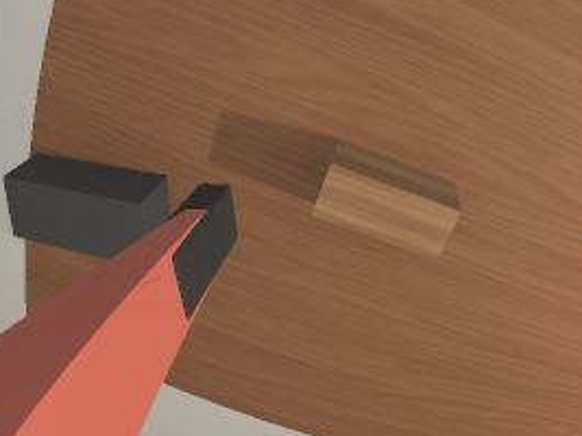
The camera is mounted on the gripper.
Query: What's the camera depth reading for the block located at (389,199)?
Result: ~22.0 centimetres
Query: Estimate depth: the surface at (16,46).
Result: ~93.3 centimetres
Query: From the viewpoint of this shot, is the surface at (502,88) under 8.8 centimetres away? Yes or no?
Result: no
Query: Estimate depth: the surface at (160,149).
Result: ~26.4 centimetres
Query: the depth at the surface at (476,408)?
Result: ~31.2 centimetres
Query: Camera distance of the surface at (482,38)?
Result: ~20.8 centimetres
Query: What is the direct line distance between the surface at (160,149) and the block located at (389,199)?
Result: ~12.0 centimetres
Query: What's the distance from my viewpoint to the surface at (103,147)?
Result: ~27.1 centimetres
